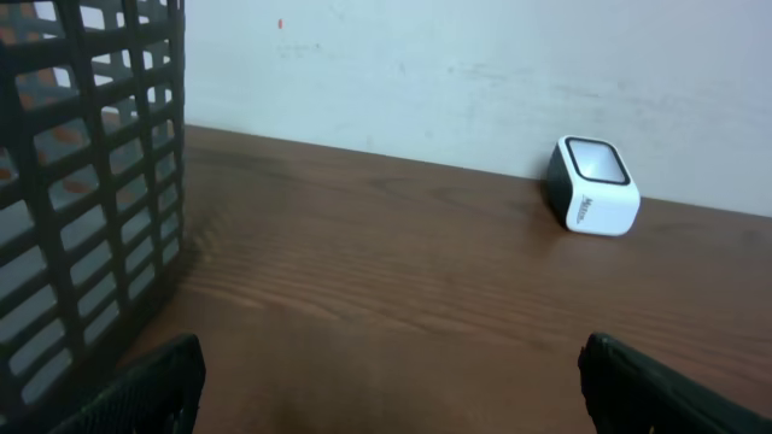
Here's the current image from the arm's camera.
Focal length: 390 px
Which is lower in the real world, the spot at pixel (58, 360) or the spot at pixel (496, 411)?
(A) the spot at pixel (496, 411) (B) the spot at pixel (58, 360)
A
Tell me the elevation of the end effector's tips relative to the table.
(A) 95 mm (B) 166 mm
B
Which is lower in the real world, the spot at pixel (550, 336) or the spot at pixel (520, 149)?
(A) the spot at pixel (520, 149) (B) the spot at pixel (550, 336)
B
